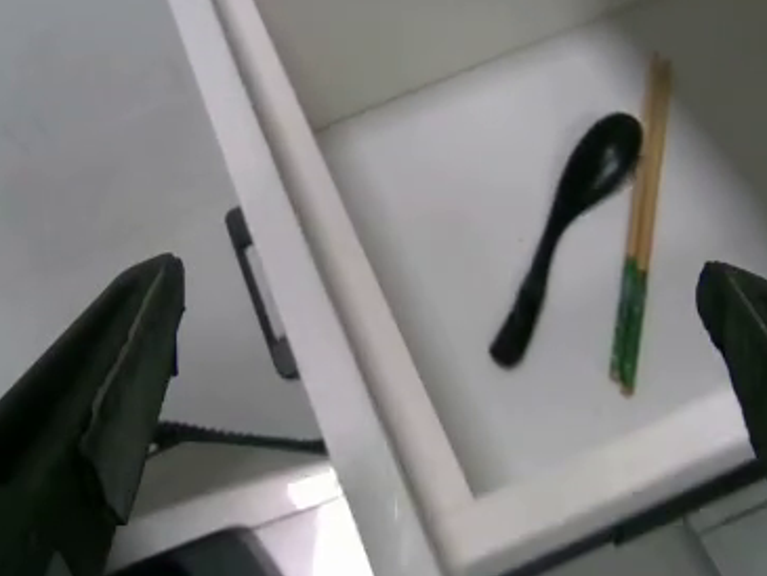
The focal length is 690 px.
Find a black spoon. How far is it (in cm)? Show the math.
Position in the image: (599, 165)
Edges: (489, 351), (630, 116)
Size in the image = √((630 − 489)² + (351 − 116)²) = 274 px
Actual size ≈ 16.8 cm
Distance = focal length × actual size / size in the image = 690 × 16.8 / 274 = 42.3 cm
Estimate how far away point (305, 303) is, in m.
0.230
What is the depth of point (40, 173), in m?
1.024
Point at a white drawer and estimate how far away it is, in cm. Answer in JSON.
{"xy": [436, 43], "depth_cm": 44.9}
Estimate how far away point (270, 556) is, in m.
0.514
